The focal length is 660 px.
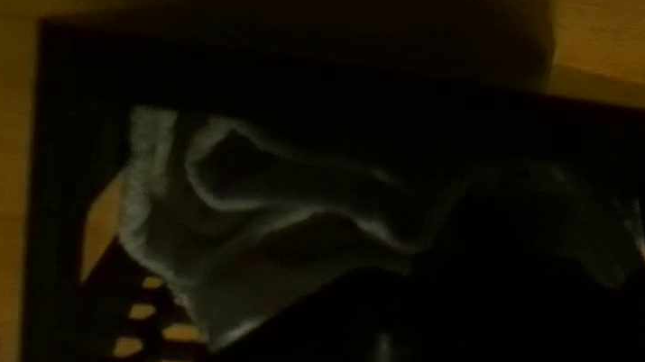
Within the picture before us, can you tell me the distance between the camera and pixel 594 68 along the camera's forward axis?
0.232 meters

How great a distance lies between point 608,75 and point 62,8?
0.189 metres

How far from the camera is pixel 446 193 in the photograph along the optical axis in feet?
0.501

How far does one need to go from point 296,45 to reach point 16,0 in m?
0.090

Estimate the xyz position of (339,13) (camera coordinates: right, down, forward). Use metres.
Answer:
(0.006, -0.057, 0.222)

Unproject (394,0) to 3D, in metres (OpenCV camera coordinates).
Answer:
(0.025, -0.061, 0.221)

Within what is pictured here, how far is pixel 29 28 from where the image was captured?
0.218m

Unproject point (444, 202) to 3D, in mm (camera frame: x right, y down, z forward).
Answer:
(28, 5, 152)

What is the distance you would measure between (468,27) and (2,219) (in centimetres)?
17.5

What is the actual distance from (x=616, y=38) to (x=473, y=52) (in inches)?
2.05

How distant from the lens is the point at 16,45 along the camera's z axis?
219 millimetres

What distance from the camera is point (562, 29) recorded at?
227 mm

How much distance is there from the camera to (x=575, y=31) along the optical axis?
227 mm

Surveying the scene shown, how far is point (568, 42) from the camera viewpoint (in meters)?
0.228

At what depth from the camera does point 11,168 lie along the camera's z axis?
0.759 ft

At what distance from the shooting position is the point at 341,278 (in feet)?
0.405
